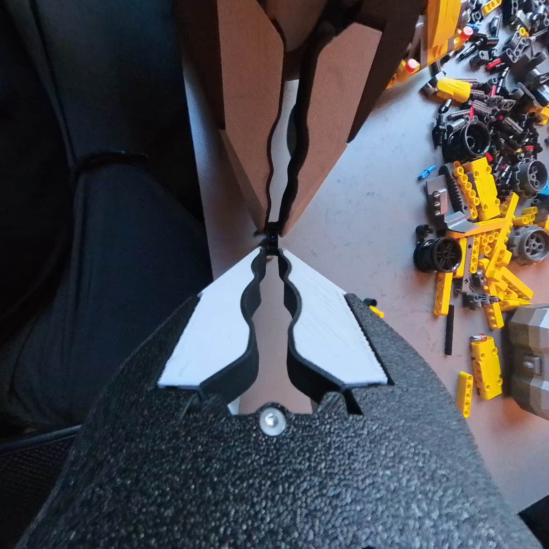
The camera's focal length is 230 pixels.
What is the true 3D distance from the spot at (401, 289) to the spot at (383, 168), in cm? It comes to 10.6 cm.
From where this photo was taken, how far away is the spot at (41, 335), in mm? It's about 199 mm away.
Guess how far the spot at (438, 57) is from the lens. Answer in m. About 0.178 m.
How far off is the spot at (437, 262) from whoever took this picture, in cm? Looks like 18.8 cm.
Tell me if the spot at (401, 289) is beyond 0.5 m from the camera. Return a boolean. false
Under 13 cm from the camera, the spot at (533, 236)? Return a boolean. false
